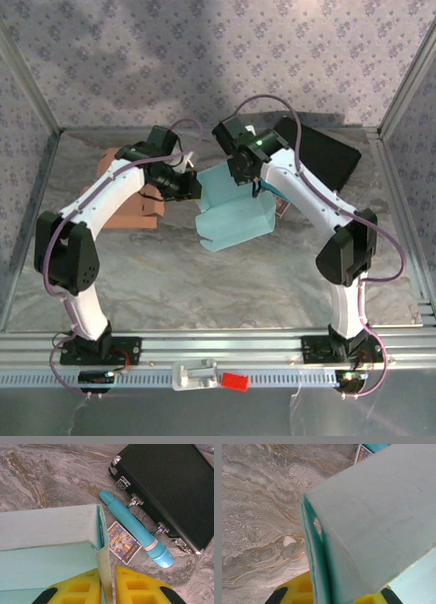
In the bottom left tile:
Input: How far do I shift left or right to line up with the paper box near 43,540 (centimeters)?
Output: For the paper box near 43,540: 2.9 cm left.
